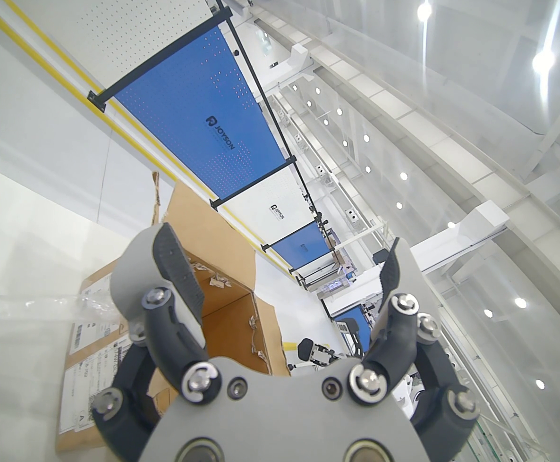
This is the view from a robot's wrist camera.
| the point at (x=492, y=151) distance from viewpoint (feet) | 20.3 |
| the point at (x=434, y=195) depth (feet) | 24.5 |
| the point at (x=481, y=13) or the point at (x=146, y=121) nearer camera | point at (x=146, y=121) |
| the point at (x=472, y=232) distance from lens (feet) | 20.0 |
